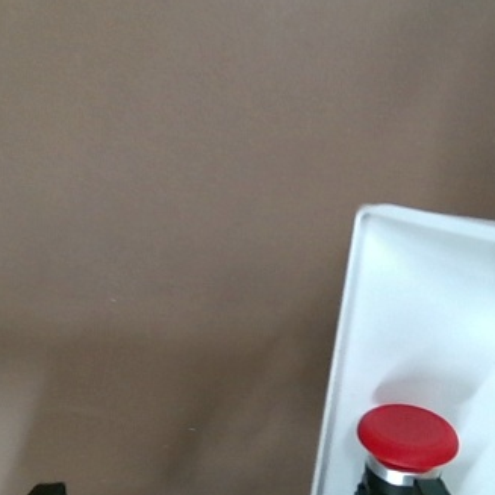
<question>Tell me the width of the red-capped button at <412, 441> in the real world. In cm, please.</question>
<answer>3 cm</answer>
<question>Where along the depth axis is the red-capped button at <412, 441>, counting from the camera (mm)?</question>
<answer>205 mm</answer>
